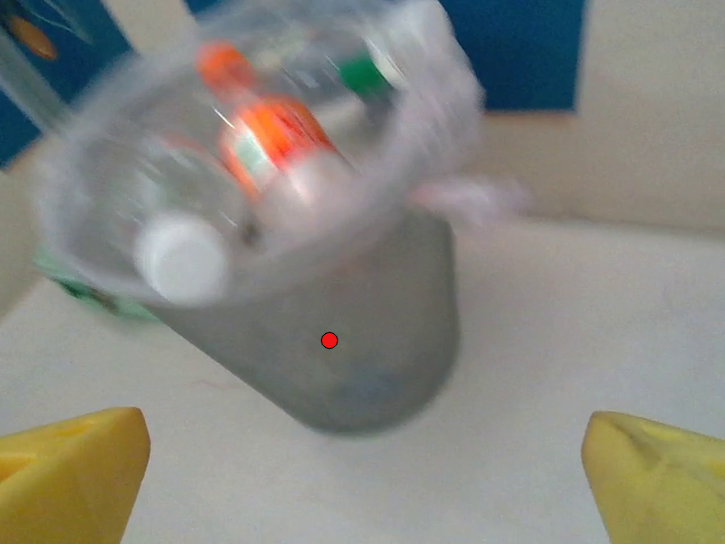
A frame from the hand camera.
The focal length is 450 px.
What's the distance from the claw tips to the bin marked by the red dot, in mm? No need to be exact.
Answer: 176
